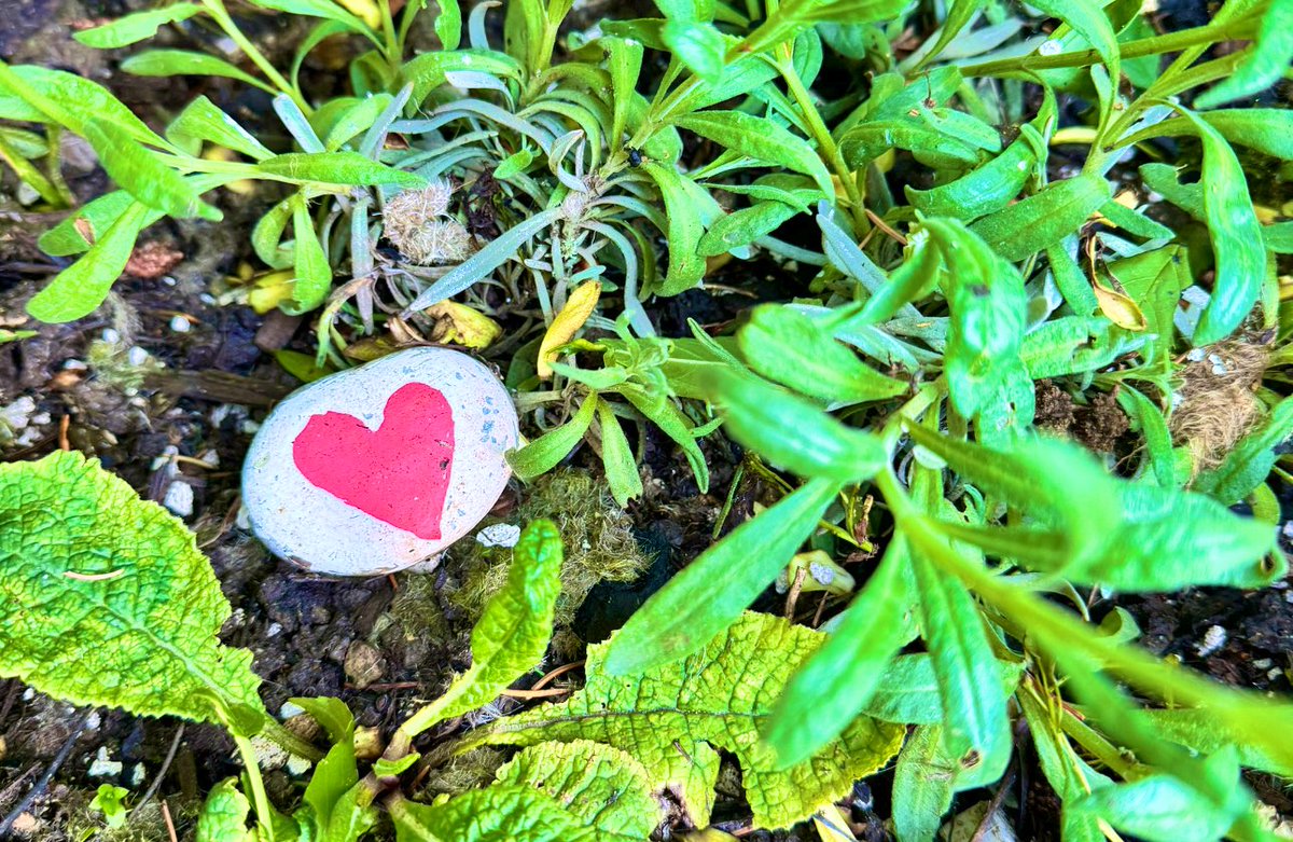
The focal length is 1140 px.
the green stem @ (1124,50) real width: 3 mm
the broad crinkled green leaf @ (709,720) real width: 45 mm
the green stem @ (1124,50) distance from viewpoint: 215 mm
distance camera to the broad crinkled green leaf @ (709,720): 242 mm
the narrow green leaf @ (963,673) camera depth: 176 mm
